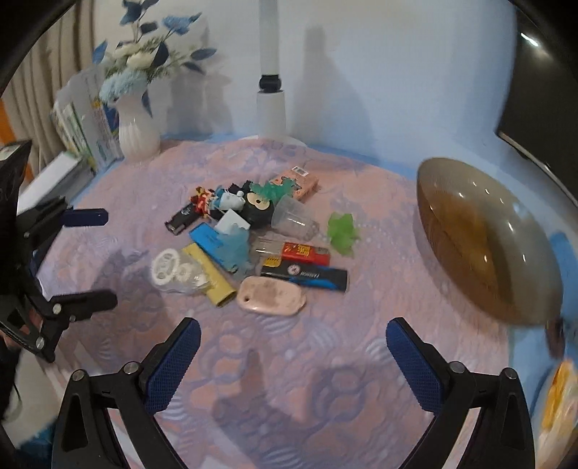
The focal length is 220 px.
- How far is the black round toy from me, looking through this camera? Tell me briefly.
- 22.8cm or so.
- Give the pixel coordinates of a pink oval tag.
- column 271, row 298
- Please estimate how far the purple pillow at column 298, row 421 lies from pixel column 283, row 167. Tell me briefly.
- This image doesn't seem to have a purple pillow in it.
